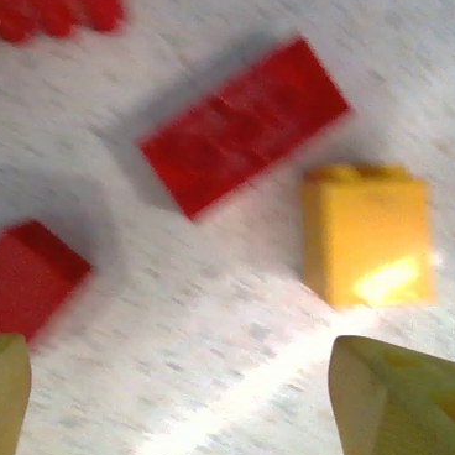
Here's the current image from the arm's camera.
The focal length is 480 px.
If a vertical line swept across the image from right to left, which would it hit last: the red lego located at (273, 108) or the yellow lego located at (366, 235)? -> the red lego
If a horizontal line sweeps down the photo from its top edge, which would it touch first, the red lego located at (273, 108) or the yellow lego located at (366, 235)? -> the red lego
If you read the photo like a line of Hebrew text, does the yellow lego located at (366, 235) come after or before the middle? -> before
